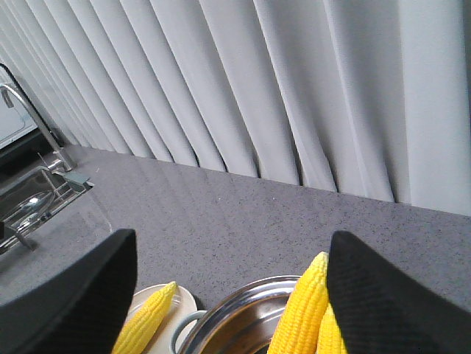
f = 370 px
In the end effector frame, what up/down move lines me up with the standing cob at (298, 310) in cm?
21 down
How far does the arm still need to advance before the fingertips are even with the standing cob at (298, 310) in cm? Number only.
20
what sideways move puts the gripper in line with the standing cob at (298, 310) in cm?
7 to the right
